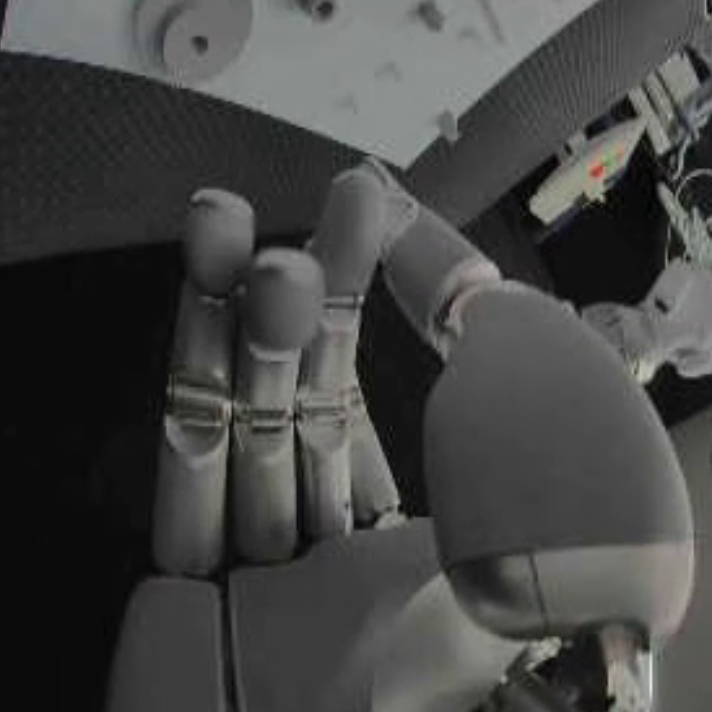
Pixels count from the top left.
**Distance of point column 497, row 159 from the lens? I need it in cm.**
50.5 cm

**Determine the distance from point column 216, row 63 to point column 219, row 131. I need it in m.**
0.070 m

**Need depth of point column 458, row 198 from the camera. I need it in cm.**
58.7 cm

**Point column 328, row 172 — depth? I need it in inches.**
13.1 in

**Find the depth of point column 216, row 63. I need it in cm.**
15.1 cm

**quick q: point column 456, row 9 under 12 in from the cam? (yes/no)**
Yes

